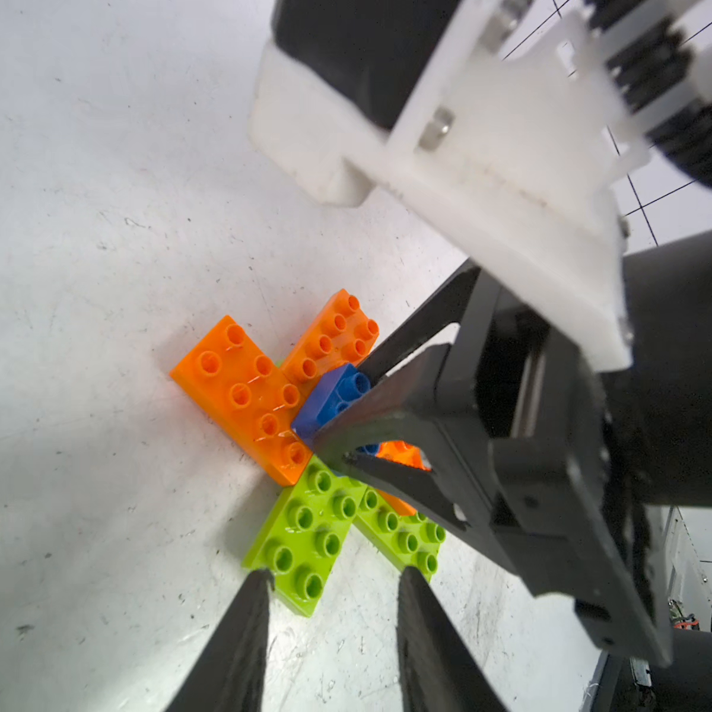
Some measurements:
How far must the jaws travel forward to reach the level of the green bricks near (302, 542)? Round it.
4 cm along the approach axis.

